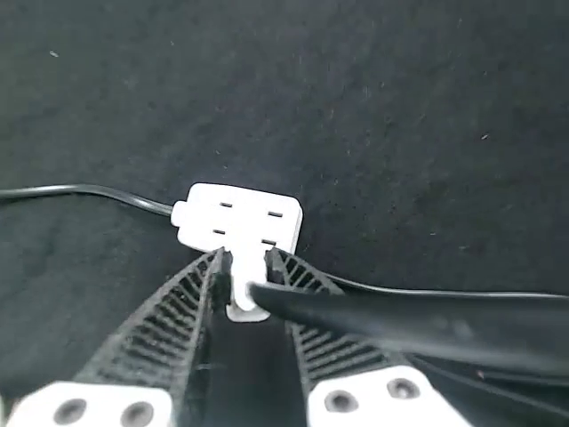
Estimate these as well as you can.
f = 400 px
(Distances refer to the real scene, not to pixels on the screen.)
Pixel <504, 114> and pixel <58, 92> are 23.1 cm apart.
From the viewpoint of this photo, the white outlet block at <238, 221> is 17.3 cm away.
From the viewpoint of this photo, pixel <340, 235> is 18.1 cm away.
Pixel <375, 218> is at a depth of 18.0 cm.
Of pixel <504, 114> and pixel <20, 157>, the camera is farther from pixel <20, 157>.
